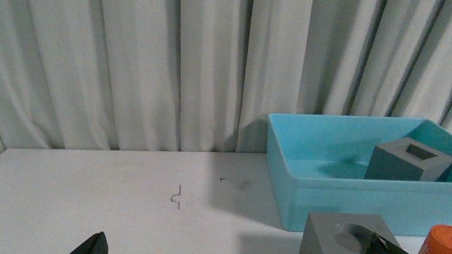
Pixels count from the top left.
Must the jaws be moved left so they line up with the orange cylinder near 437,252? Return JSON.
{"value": false}
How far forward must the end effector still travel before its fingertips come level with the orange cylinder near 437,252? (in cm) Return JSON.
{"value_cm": 18.5}
